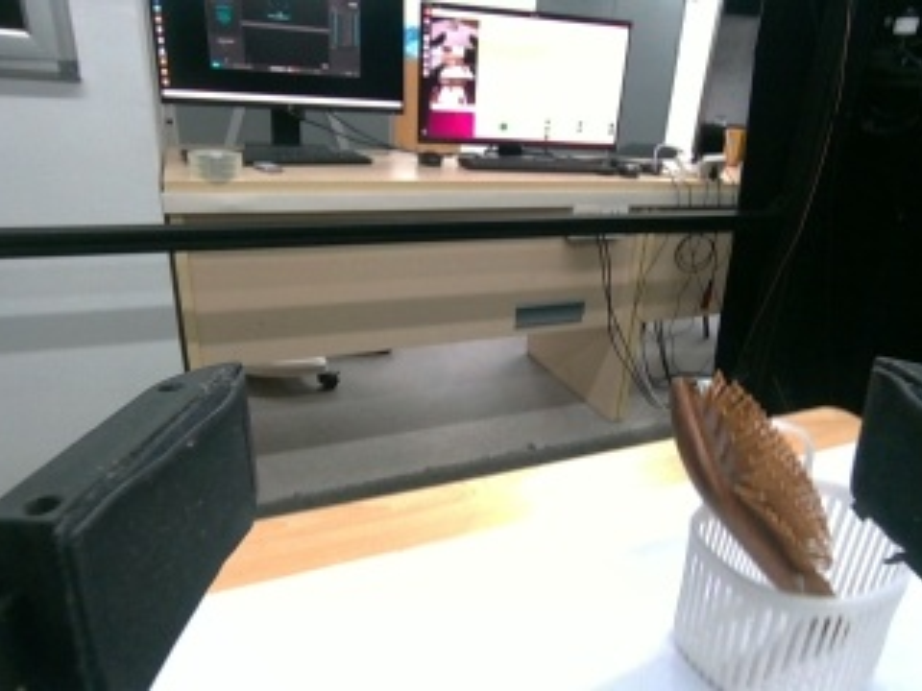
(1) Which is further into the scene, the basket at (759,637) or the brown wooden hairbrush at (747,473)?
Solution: the basket
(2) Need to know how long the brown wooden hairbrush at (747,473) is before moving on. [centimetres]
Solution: about 13.1 cm
